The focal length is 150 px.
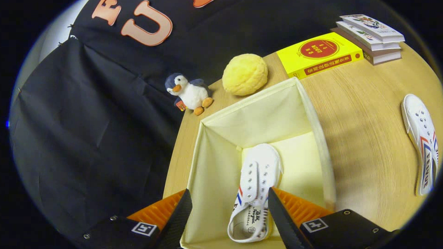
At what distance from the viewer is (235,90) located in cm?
47.9

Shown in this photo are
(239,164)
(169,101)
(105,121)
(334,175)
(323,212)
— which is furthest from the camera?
(169,101)

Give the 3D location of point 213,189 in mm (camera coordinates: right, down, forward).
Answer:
(-16, 134, 247)

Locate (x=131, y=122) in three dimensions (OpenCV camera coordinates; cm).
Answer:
(-61.9, -2.1, 90.7)

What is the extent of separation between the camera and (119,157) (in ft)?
2.463

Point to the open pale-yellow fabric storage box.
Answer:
(316,142)

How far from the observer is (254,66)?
1.396ft

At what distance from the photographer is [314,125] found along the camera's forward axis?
137mm

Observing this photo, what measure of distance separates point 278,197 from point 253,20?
752 millimetres

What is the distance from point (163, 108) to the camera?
110.5 centimetres

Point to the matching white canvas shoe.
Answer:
[423, 147]

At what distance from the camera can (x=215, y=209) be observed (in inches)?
9.13

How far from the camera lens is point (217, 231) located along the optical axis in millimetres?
211

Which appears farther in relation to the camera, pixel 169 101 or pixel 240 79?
pixel 169 101

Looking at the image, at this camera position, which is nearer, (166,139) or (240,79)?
(240,79)

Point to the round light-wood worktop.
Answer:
(365, 119)

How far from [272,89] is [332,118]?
7.35 inches

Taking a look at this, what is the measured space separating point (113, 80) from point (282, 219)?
47.78 inches

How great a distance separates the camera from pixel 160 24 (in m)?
0.593

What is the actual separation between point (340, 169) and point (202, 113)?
0.593 metres
